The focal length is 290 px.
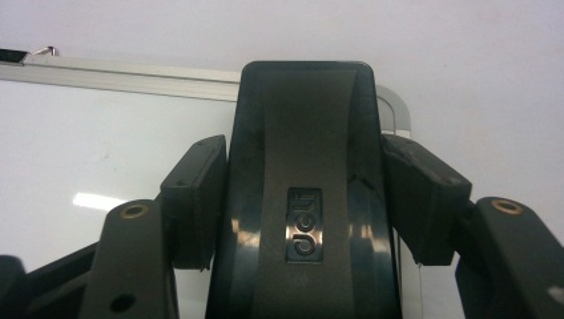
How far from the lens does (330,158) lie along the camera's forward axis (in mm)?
84

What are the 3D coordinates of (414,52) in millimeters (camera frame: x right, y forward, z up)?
(77, 166, 62)

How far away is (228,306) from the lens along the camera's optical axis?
68 millimetres

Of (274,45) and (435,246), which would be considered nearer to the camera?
(435,246)

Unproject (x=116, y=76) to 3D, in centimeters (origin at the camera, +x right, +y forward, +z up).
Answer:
(-8.4, 14.7, 4.2)

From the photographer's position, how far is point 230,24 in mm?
179

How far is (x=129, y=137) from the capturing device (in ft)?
0.436

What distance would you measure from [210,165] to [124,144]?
7.4 centimetres

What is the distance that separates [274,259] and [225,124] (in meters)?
0.080

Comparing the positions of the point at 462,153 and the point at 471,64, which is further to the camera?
the point at 471,64

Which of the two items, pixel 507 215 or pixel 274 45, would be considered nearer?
pixel 507 215

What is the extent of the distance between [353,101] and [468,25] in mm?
139

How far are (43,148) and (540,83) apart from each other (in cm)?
25.2

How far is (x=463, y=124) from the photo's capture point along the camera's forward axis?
142 millimetres

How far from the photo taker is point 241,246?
7.4 cm

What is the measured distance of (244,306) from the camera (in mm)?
68

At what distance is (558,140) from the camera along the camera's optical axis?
0.451ft

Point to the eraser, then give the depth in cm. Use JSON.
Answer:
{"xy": [302, 173], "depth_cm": 8.2}
